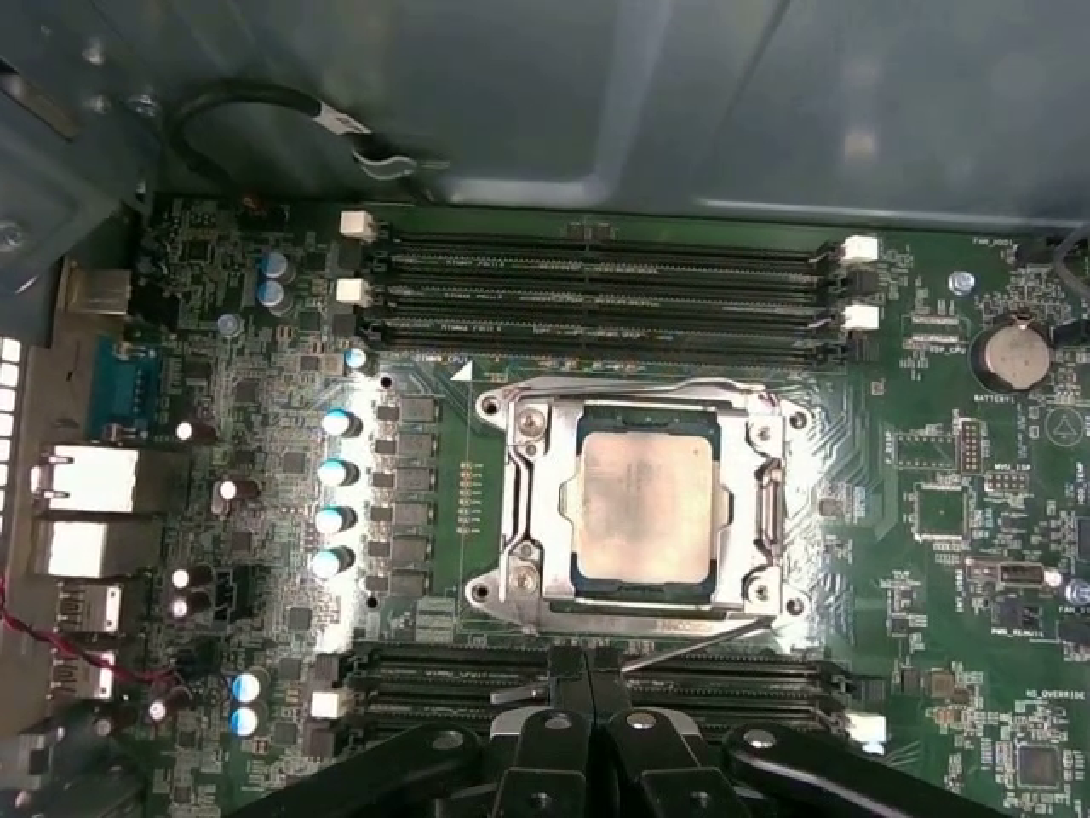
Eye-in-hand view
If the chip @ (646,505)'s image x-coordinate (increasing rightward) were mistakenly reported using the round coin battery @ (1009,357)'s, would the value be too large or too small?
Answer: Too large.
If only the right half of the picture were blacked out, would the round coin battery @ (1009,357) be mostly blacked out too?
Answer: Yes.
